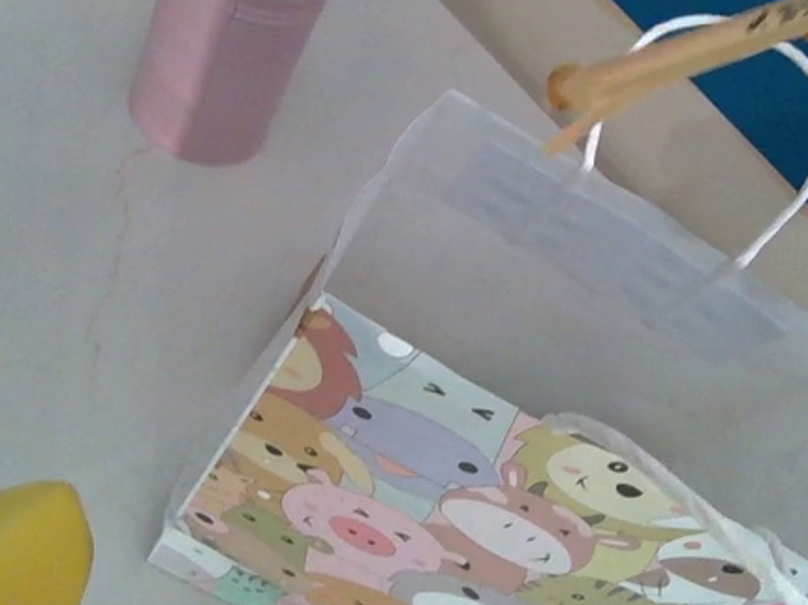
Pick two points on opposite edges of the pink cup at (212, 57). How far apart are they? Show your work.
True size ≈ 9.7 cm
Edge pixels: (148, 32), (286, 87)
Apparent size = √((286 − 148)² + (87 − 32)²) = 149 px
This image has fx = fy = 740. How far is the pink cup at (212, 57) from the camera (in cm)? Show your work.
Distance from the camera = focal length × true size / apparent size = 740 × 9.7 / 149 = 48.2 cm
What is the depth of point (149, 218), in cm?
49.8
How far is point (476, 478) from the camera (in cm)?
23.1
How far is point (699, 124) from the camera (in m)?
0.77
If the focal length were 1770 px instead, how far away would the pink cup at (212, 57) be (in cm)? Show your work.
Distance from the camera = focal length × true size / apparent size = 1770 × 9.7 / 149 = 115.2 cm
